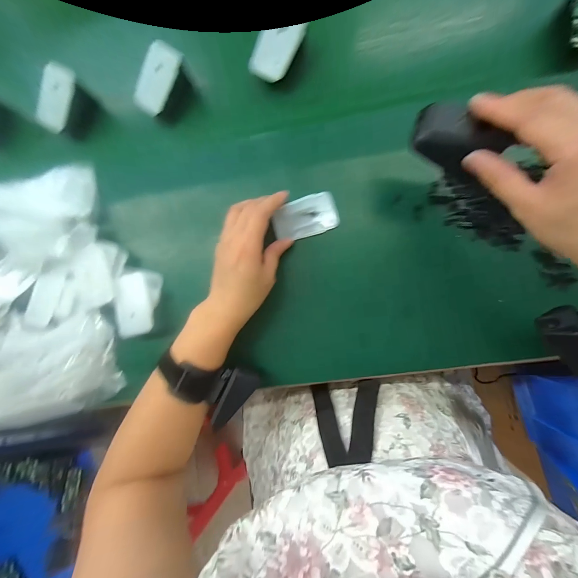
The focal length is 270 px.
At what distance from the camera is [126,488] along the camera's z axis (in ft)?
0.741

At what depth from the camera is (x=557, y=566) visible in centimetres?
14.8

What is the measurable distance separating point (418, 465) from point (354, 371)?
0.783ft

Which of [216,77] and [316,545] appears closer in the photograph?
[316,545]

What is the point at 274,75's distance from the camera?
0.305m

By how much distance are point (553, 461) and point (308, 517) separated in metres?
0.423

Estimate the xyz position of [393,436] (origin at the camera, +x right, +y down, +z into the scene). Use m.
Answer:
(0.112, 0.158, 0.292)

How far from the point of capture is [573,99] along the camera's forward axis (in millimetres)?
167

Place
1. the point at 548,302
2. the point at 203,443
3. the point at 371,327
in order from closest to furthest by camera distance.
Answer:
the point at 548,302 → the point at 371,327 → the point at 203,443

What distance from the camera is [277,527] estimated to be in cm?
18.7

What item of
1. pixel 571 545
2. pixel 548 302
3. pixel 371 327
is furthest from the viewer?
pixel 371 327

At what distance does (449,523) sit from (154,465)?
0.241m

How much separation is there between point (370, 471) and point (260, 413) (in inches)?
9.88

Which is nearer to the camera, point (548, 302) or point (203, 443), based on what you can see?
point (548, 302)

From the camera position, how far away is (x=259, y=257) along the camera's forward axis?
0.265 metres

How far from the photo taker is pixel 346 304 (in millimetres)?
465

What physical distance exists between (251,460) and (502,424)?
565 mm

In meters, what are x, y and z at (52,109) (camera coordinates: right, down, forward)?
(-0.274, -0.208, 0.314)

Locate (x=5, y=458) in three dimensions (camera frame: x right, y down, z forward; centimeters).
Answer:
(-49.5, 29.5, 47.2)

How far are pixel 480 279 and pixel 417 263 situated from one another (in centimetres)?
8.4

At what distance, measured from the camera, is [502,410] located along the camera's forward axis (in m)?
0.599

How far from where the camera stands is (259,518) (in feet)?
0.632

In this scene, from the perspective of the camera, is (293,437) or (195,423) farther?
(293,437)
